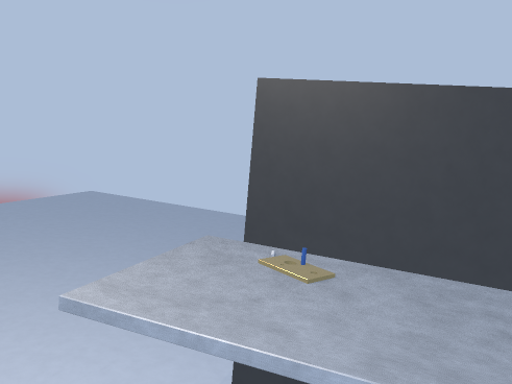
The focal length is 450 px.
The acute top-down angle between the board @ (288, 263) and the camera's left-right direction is 49°.
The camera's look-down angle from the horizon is 8°.
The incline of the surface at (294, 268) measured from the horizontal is 6°.
